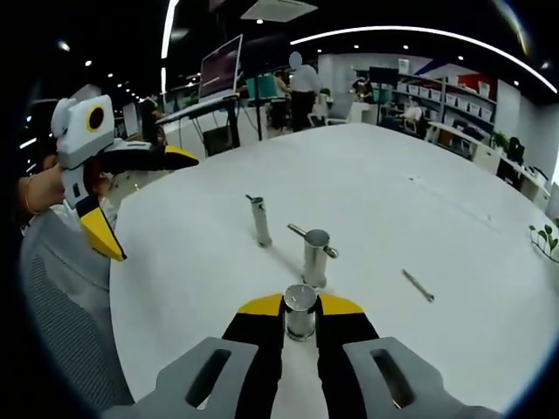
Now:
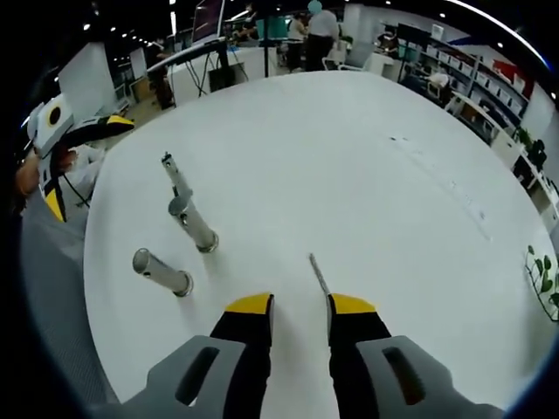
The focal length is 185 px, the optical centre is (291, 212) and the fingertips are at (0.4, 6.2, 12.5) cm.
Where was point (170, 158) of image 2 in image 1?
[259, 200]
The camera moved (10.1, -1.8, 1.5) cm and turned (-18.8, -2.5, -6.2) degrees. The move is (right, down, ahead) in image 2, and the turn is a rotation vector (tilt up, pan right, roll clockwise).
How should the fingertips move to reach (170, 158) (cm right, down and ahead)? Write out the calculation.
Match in image 1: (259, 200)
Lens distortion: too large to triangulate
Depth: about 15.7 cm
Right of the camera: about -12.6 cm
Down from the camera: about -5.7 cm
Offset = (right, down, depth) - fingertips = (-12.6, -5.7, 15.7) - (0.4, 6.2, 12.5) = (-13.0, -11.9, 3.2) cm
Is that point where the fingertips would close? no
